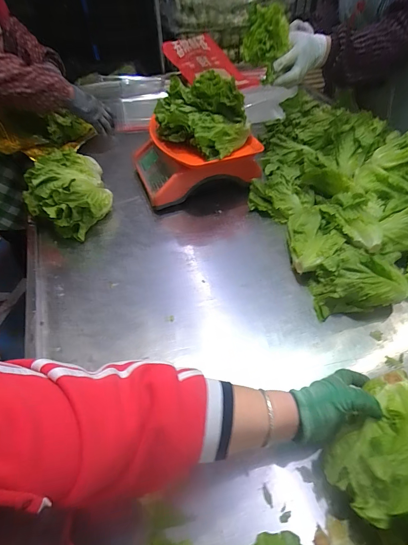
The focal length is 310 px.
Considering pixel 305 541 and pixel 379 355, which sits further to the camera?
pixel 379 355

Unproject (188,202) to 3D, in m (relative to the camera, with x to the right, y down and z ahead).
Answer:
(-0.038, -0.174, 0.797)

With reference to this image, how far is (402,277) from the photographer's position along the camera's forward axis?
56.2 cm

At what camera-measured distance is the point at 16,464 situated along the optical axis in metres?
0.181

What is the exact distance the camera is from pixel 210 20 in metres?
1.789

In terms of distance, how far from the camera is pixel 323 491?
1.273 ft

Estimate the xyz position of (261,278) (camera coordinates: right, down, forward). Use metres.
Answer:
(0.119, 0.012, 0.644)

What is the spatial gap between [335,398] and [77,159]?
80.6 cm

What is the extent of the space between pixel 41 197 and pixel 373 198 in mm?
779

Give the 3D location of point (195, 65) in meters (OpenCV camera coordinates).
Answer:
(-0.035, -0.890, 1.389)

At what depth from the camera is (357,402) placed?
13.62 inches

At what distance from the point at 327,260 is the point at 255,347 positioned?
219 mm

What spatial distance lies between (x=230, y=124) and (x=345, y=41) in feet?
0.973

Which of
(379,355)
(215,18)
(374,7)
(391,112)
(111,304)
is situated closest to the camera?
(379,355)

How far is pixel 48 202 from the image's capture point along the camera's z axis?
2.311ft

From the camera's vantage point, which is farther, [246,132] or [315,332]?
[246,132]

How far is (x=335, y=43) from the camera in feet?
2.294

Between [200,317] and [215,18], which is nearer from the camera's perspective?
[200,317]

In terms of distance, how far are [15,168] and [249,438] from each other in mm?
1141

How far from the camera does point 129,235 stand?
74.1cm

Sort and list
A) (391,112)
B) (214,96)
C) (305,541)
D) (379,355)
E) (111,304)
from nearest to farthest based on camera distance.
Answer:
(305,541) < (379,355) < (111,304) < (214,96) < (391,112)

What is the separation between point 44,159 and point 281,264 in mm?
626

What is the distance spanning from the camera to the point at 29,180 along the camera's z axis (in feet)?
2.300
